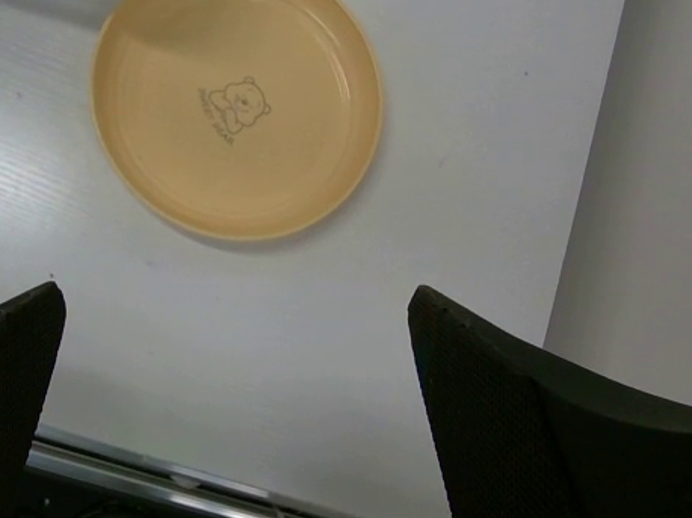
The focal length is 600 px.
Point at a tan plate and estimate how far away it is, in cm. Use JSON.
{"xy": [236, 91], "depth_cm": 41.4}
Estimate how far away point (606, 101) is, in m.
0.47
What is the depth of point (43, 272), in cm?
38.0
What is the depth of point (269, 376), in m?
0.40
